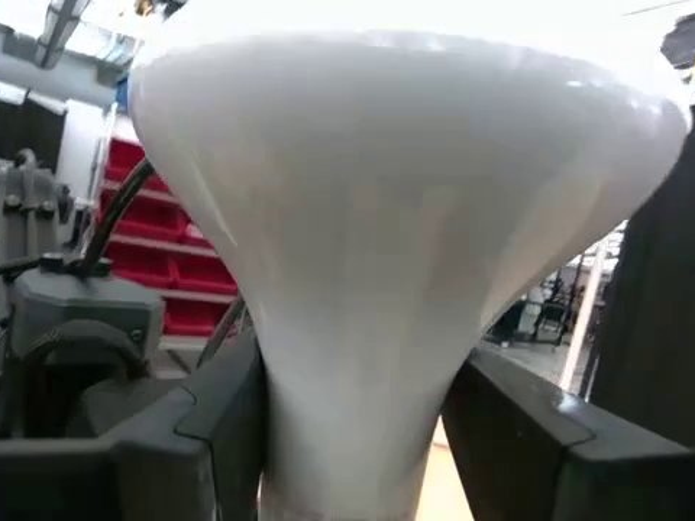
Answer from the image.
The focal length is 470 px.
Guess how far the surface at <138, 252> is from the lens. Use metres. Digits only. 2.951
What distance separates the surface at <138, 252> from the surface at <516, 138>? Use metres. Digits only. 3.208
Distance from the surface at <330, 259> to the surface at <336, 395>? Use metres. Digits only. 0.027
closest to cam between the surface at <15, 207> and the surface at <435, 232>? surface at <435, 232>
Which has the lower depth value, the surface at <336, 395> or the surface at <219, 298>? surface at <336, 395>
